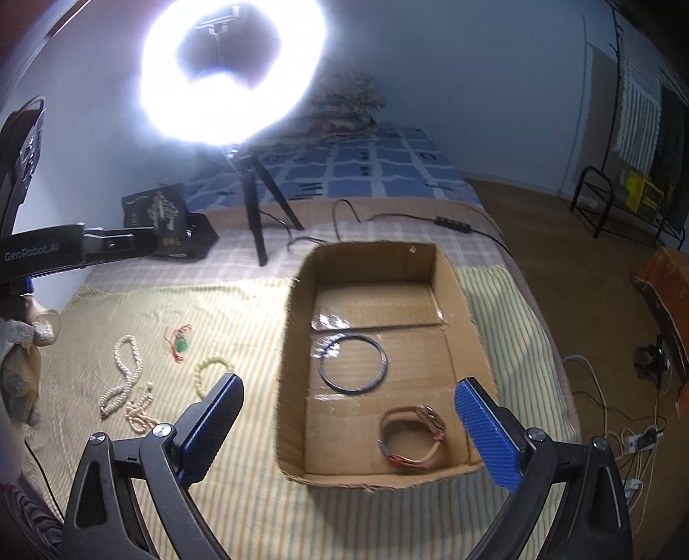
Where along the depth axis is the spot at (249, 100), counting from the camera?
A. 13.6 cm
B. 26.7 cm
Answer: B.
Guess how far the spot at (238, 145) is from the lens.
A. 92.6 cm
B. 55.3 cm
C. 33.1 cm
Answer: C.
Hey, which is nearer the camera, the spot at (402, 98) or the spot at (311, 238)?
A. the spot at (311, 238)
B. the spot at (402, 98)
Answer: A.
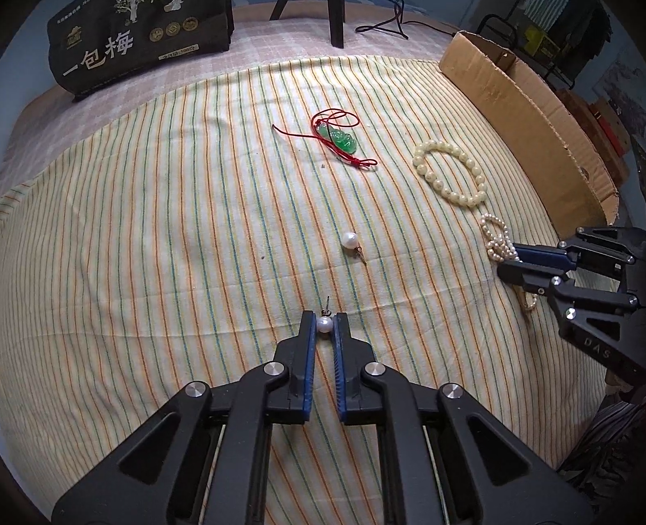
Where along the depth axis is the spot at (342, 288), counting from the camera?
A. 69.8 cm
B. 12.9 cm
C. 22.6 cm
D. 39.7 cm
Answer: B.
Guess how far the spot at (142, 278) is from the lens.
A. 1.2 cm
B. 5.4 cm
C. 2.5 cm
D. 11.4 cm
Answer: D.
Hey, which is nearer the camera, the spot at (287, 256) or the spot at (486, 139)?
A. the spot at (486, 139)
B. the spot at (287, 256)
Answer: B.
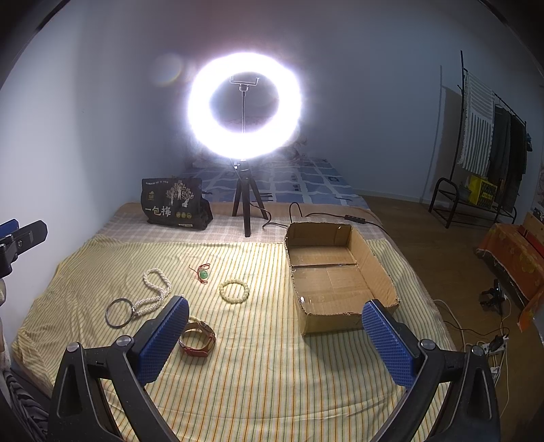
Where along the depth axis is the spot at (231, 113), counting from the camera?
A. 44.8 cm
B. 21.0 cm
Answer: A.
Guess how far the spot at (310, 300) is from the lens.
A. 137.2 cm
B. 70.6 cm
C. 266.6 cm
D. 36.3 cm
Answer: D.
Hey, which is nearer the camera, the spot at (350, 152) or the spot at (117, 123)?
A. the spot at (350, 152)
B. the spot at (117, 123)
Answer: B.
